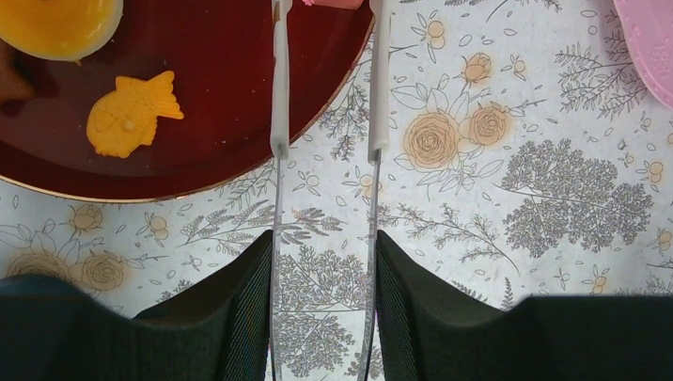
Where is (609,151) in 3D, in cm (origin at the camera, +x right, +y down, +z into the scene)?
(20.0, -2.8, 29.4)

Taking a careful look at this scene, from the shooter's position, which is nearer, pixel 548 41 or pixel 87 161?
pixel 87 161

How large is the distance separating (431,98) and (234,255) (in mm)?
171

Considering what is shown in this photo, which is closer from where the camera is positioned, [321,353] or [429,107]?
[429,107]

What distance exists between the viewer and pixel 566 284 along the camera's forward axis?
320mm

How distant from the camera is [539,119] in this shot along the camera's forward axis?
0.281 metres

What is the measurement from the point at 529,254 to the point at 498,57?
148 mm

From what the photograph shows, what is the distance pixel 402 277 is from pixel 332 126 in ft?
0.591

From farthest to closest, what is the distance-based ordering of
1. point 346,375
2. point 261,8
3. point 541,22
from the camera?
1. point 346,375
2. point 541,22
3. point 261,8

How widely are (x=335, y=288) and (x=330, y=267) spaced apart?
1.7 cm

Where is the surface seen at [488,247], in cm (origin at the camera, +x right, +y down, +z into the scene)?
(11.3, 4.3, 30.2)

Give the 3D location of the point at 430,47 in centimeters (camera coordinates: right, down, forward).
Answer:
(6.1, -9.2, 25.9)

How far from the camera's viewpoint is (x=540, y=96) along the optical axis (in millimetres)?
277

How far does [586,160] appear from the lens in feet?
0.964

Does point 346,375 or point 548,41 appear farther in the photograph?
point 346,375

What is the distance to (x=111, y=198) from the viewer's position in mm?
232

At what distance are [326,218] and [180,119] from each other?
11.4 centimetres

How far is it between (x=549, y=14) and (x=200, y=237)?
0.275 m

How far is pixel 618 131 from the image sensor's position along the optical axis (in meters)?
0.291

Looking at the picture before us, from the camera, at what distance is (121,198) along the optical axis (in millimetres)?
233

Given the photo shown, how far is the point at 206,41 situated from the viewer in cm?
23.9

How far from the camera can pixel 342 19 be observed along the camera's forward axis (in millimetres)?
241

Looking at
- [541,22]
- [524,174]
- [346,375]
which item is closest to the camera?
[541,22]
